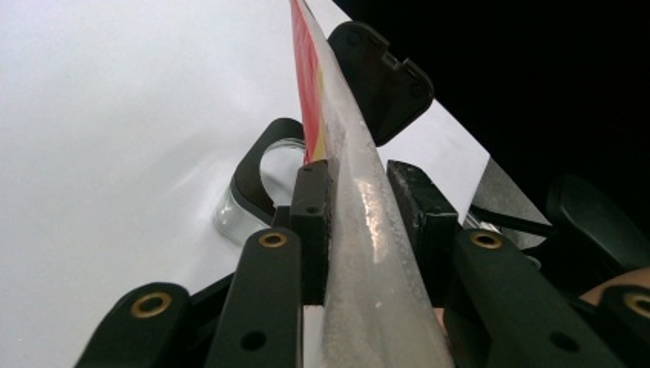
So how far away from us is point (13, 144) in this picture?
Maybe 225 mm.

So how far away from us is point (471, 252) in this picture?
Maybe 73 mm.

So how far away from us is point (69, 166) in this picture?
Maybe 235 mm.

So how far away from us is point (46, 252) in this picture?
Maybe 211 mm.

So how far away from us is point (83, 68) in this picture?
Maybe 265 mm.

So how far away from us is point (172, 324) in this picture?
Maybe 56 mm.

